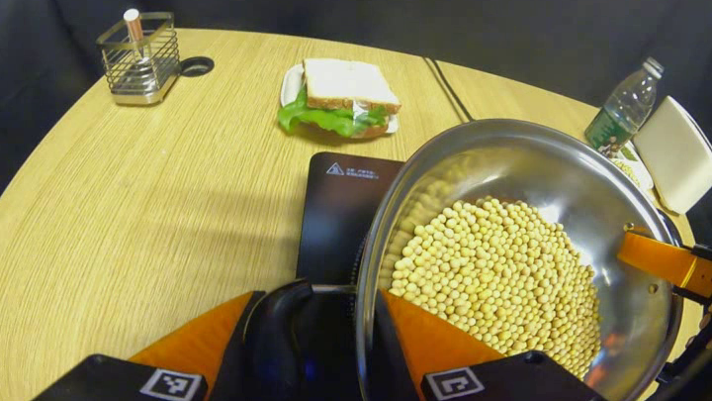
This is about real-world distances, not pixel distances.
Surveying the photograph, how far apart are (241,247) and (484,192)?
200 mm

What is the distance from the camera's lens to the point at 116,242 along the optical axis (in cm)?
22.5

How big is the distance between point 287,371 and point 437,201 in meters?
0.14

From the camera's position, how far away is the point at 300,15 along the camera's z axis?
0.47 meters

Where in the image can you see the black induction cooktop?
(338, 211)

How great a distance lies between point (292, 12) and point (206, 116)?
307mm

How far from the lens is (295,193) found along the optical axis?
0.998 feet

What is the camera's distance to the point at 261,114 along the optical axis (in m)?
0.36

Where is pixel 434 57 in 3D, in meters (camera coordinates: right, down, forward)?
(0.168, -0.313, 0.560)

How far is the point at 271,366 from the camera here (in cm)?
9.1

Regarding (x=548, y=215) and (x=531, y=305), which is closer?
(x=531, y=305)

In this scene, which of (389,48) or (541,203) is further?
(389,48)

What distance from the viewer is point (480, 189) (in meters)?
0.21

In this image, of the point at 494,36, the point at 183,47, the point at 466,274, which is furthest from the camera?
the point at 494,36

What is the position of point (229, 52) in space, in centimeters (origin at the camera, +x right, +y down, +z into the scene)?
(-20.6, -27.7, 44.3)

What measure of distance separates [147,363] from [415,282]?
0.14 m

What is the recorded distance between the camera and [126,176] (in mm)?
266

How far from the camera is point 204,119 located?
0.34 metres
